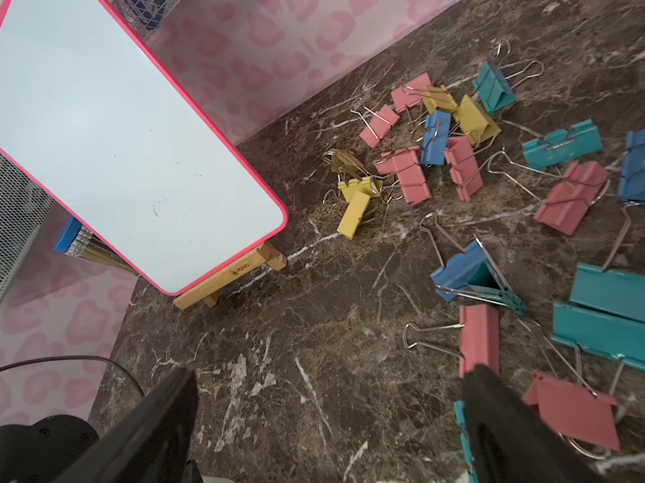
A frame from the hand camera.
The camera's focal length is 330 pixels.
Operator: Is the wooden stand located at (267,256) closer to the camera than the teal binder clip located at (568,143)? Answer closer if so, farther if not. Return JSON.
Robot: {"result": "farther"}
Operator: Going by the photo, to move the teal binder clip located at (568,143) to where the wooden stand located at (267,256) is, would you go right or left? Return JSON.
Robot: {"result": "left"}
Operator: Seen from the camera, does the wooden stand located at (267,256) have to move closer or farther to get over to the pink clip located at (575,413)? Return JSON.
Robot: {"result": "closer"}
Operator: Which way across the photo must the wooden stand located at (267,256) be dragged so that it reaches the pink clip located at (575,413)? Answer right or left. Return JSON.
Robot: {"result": "right"}
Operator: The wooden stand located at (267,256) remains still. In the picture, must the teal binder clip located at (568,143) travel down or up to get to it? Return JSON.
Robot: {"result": "down"}
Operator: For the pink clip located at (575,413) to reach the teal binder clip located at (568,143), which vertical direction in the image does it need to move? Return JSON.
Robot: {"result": "up"}
